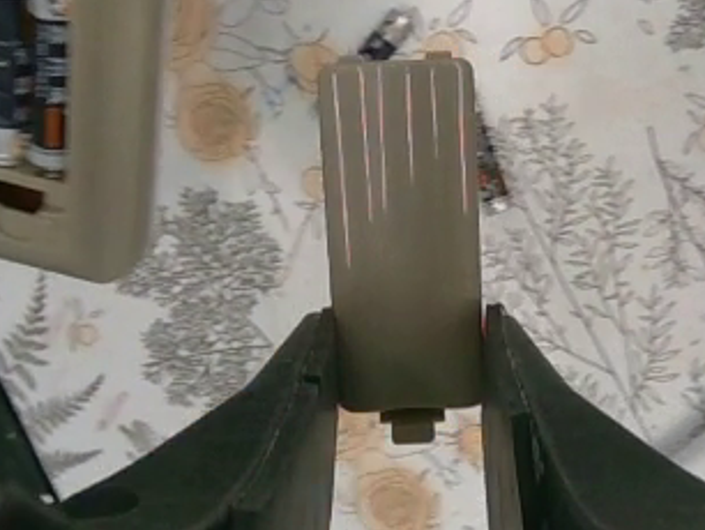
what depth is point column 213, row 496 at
79 mm.
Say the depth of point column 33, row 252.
202 mm.
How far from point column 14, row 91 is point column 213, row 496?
128 mm.
